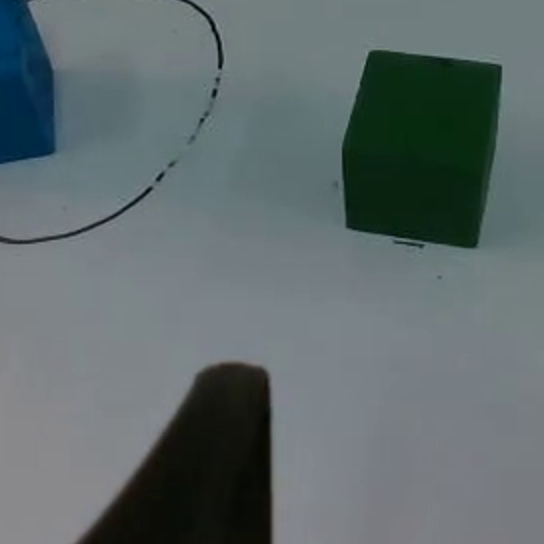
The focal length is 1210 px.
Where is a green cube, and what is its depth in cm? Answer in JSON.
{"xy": [427, 113], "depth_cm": 41.8}
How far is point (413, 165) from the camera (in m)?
0.41
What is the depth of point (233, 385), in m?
0.11
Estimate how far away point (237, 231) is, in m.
0.46
